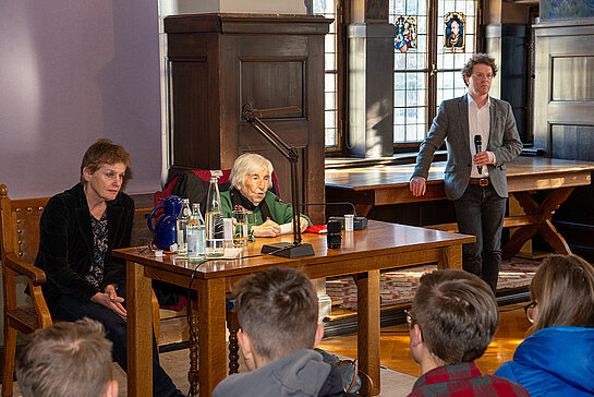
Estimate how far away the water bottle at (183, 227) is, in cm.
368.6
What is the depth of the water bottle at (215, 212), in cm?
374.8
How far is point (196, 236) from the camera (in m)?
3.559
